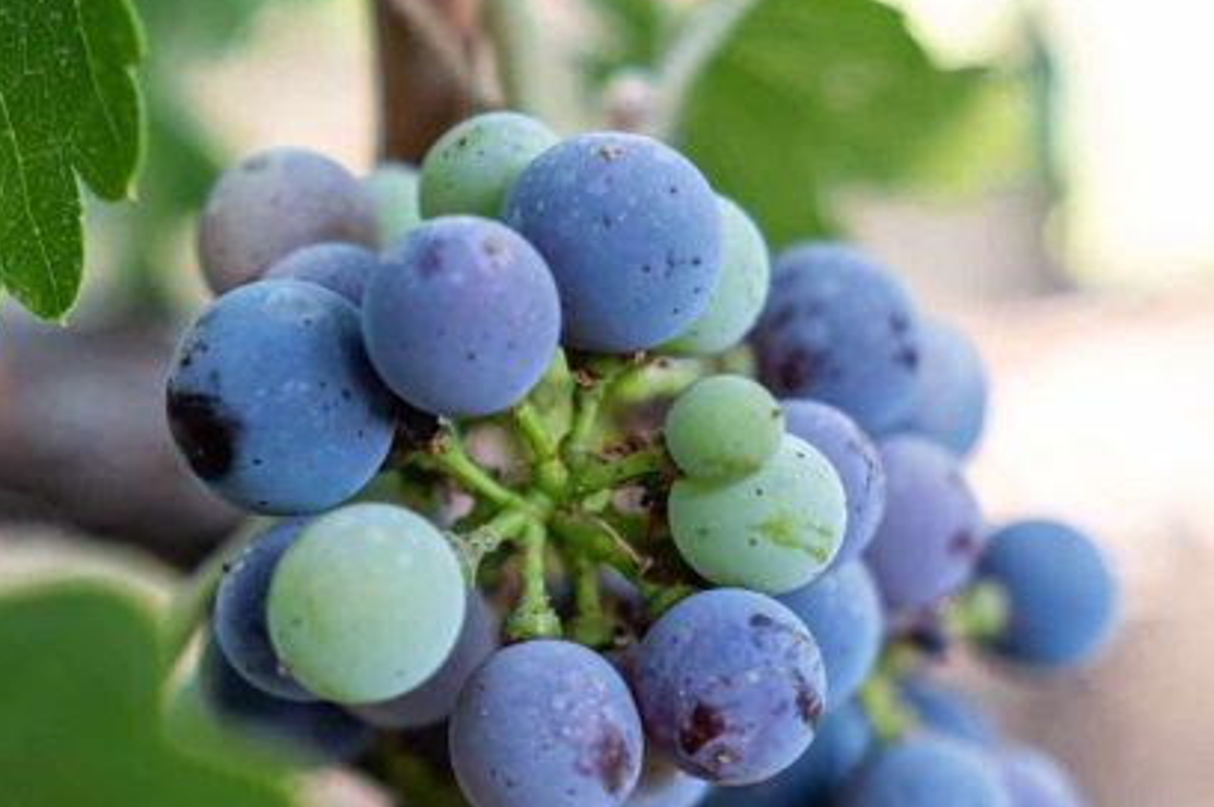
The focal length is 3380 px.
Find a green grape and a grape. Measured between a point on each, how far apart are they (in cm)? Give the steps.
Green grape: pixel (366, 603), depth ≈ 18.9 cm
Grape: pixel (280, 399), depth ≈ 19.6 cm
Difference in the image plane ≈ 1.3 cm
Depth difference = 19.6 − 18.9 = 0.7 cm
Straight-line distance = √(difference in the image plane² + depth difference²) = √(1.3² + 0.7²) = 1.5 cm
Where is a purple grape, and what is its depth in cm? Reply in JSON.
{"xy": [621, 238], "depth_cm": 19.7}
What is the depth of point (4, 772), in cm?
17.4
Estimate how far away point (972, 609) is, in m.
0.252
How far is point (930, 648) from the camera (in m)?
0.244
